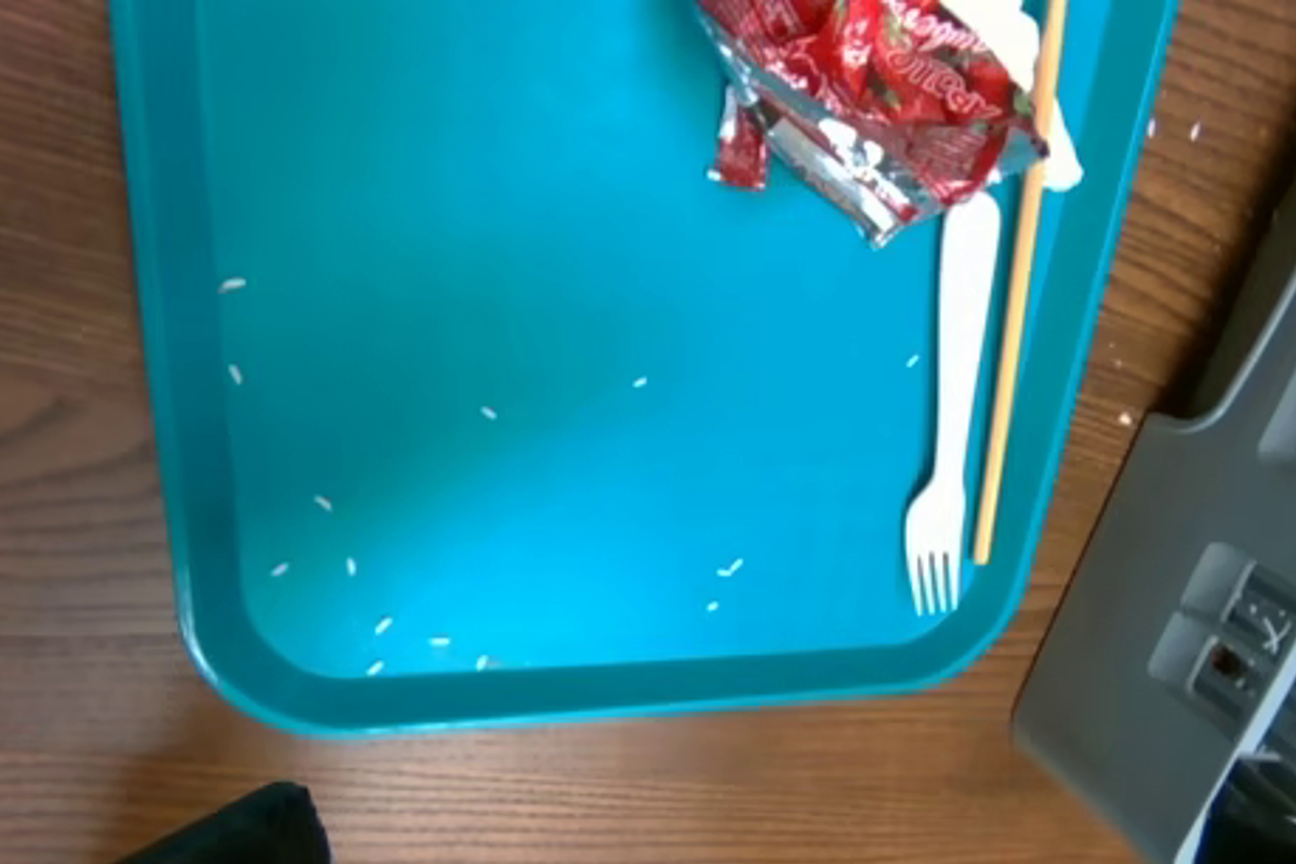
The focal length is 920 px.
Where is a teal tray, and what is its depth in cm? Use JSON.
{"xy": [416, 159], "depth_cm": 25.6}
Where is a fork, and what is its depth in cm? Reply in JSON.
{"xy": [938, 526], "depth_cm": 36.1}
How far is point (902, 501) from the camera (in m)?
0.356
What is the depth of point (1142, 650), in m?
0.372
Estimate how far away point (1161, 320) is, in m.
0.370
